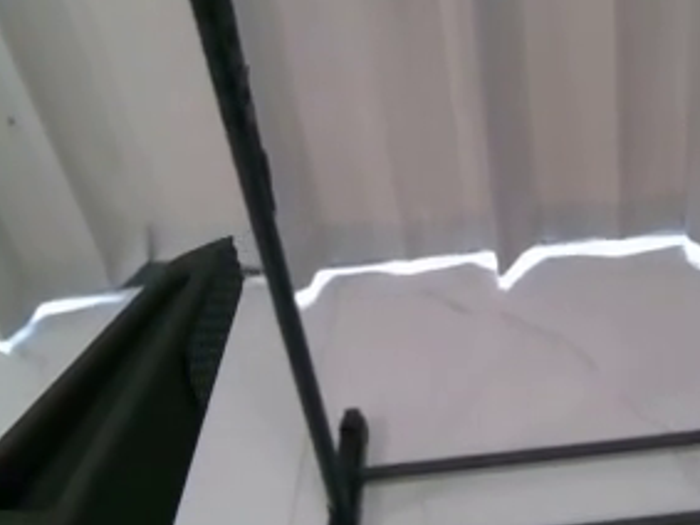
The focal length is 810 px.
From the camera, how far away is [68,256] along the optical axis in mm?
1641

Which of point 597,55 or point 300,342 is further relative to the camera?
point 597,55

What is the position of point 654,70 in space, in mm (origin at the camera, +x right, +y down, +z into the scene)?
(519, -328, 1317)

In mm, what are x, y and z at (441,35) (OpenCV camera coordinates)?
(157, -376, 1342)

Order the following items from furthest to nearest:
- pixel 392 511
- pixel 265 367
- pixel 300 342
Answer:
pixel 265 367 > pixel 392 511 > pixel 300 342

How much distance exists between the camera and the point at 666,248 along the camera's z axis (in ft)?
4.758

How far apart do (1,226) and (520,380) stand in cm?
99.6

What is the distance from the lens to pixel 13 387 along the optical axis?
1459mm

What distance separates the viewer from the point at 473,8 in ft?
4.222

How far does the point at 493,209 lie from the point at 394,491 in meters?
0.565

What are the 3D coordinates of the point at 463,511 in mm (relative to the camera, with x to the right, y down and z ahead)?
(149, 323, 1026)

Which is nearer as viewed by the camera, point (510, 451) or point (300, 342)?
point (300, 342)

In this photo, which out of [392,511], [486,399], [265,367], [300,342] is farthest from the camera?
[265,367]

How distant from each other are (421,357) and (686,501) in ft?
1.628

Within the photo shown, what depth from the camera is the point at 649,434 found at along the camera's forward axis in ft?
3.532

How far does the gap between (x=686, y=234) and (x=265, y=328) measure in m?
0.796

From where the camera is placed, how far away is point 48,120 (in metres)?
1.516

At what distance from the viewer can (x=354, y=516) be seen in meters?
1.029

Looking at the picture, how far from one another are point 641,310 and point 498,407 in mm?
336

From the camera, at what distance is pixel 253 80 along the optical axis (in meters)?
1.405

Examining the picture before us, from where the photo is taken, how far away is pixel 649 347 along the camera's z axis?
4.055 ft

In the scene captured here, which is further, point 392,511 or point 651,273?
point 651,273

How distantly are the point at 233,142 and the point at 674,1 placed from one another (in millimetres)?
873
